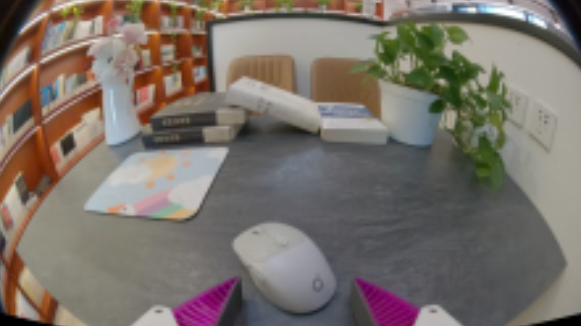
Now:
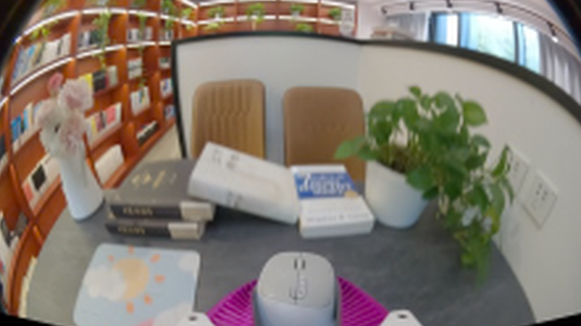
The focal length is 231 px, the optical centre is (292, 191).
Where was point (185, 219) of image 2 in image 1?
[219, 124]
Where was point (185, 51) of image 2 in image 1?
[218, 30]
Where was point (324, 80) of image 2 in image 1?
[350, 57]
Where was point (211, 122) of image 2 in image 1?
hidden
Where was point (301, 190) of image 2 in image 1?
[323, 112]
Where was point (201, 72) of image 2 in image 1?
[234, 49]
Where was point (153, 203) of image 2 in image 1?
[192, 112]
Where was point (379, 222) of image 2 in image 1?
[394, 139]
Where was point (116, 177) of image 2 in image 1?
hidden
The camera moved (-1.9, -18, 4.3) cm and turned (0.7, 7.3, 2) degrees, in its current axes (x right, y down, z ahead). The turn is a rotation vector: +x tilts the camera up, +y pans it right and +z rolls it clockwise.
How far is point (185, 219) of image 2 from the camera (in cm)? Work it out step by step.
Same point in image 1: (219, 124)
Lens distortion: too large to triangulate
Estimated depth ≈ 38.9 cm
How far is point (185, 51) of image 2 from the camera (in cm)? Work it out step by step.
Same point in image 1: (218, 30)
Lens distortion: too large to triangulate
Estimated depth ≈ 105.9 cm
